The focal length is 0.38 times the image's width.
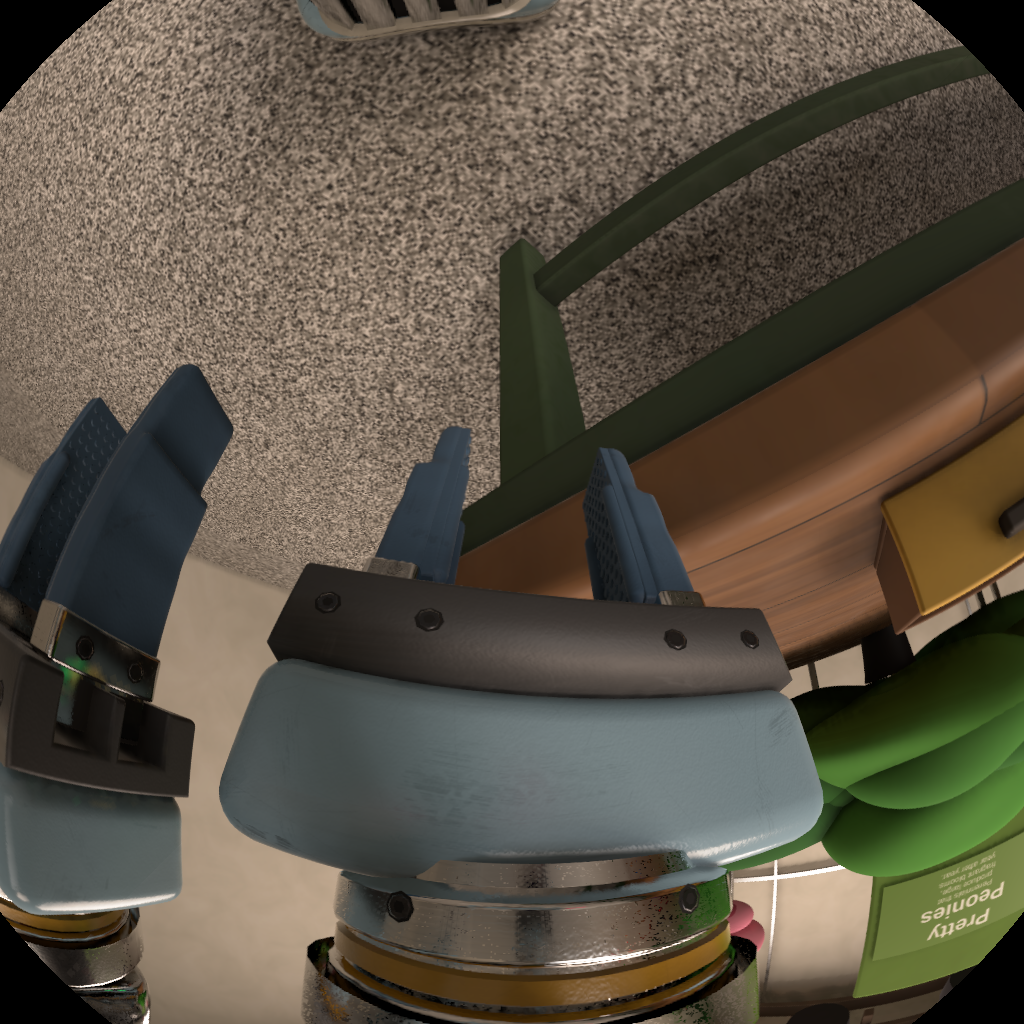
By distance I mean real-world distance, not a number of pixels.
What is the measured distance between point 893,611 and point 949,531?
106mm

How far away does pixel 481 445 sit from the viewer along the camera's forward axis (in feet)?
4.433

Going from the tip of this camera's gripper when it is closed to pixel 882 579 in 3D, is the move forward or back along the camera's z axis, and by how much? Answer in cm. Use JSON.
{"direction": "forward", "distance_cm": 2.3}

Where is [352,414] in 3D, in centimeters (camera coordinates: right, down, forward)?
(-52.6, -32.2, 119.3)

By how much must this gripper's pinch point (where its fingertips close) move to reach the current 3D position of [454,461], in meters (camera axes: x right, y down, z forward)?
(-0.025, 0.001, -0.031)

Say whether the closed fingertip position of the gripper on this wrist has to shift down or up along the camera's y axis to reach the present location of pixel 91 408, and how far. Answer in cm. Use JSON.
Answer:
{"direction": "up", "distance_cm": 1.9}

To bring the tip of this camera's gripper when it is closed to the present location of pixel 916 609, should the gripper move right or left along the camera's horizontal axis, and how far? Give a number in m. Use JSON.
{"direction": "right", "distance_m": 0.185}

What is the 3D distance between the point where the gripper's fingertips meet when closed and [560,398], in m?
0.316

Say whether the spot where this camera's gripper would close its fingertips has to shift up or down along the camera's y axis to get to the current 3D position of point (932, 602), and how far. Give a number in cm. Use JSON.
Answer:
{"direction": "down", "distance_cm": 5.4}

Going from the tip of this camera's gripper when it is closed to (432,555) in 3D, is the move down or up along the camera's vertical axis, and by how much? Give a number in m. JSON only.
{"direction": "down", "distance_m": 0.027}

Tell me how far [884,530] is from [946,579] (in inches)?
2.34

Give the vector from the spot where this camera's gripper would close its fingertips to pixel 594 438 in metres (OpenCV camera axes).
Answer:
(0.043, -0.028, 0.079)

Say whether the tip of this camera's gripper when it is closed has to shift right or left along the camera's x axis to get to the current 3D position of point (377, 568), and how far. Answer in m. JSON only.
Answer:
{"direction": "left", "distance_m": 0.035}

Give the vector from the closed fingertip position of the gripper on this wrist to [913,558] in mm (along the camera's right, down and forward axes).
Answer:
(164, 37, -49)

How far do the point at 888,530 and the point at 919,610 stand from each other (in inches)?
2.00

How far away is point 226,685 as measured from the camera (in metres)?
1.908

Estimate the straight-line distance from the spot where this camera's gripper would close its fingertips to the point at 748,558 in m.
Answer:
0.117

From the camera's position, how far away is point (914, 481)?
0.113 meters

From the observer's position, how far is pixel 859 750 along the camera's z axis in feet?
1.018

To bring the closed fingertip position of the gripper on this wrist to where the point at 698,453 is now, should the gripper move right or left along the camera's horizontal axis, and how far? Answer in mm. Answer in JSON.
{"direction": "right", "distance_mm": 77}
